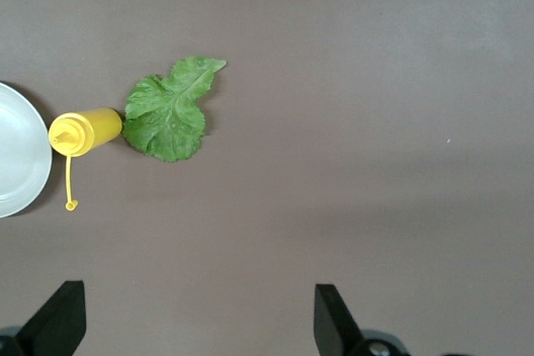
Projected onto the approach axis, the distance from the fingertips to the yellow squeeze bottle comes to 249 millimetres.
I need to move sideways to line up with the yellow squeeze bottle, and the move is 144 millimetres left.
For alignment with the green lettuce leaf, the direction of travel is left.
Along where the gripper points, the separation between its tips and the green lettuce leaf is 385 millimetres.
